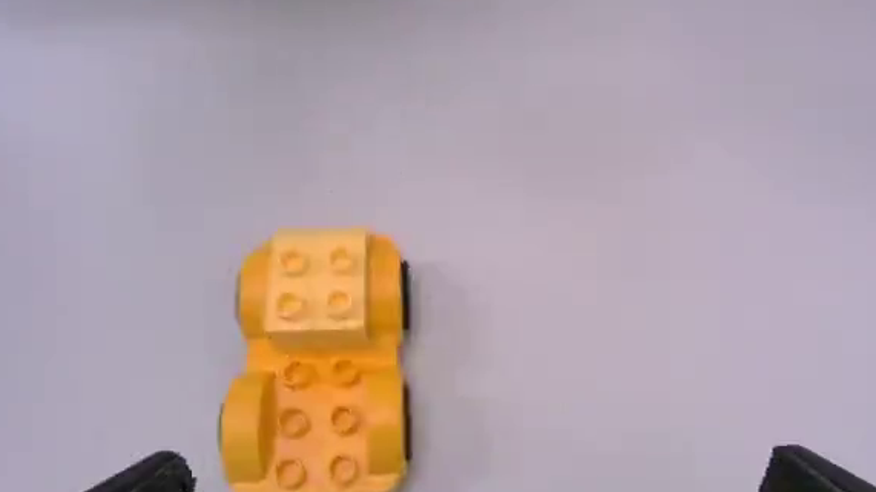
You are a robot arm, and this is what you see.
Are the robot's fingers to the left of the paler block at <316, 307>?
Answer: no
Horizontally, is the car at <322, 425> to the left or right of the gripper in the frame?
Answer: left
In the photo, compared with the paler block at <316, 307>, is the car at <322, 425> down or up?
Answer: down
